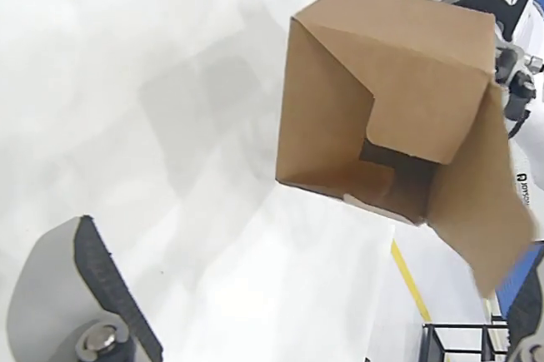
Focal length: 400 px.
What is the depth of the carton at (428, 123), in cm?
15.7
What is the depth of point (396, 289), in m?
2.259
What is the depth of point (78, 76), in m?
0.183
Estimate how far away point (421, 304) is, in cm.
261.8
